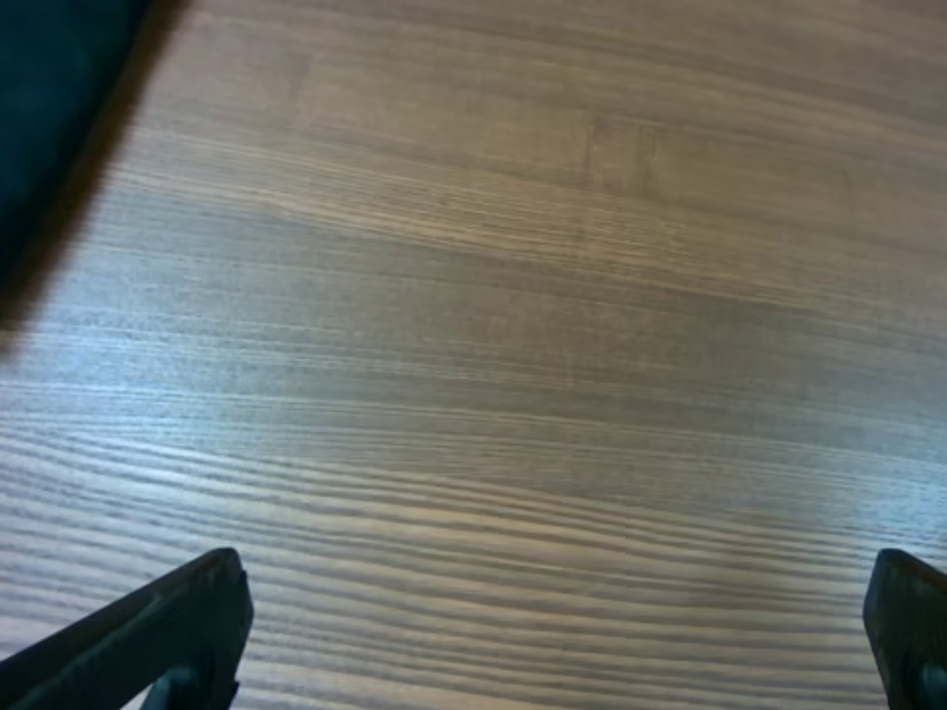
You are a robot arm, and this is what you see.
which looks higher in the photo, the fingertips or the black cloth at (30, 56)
the black cloth at (30, 56)

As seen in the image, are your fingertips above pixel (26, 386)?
no

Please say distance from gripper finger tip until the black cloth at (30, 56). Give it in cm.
35.1 centimetres

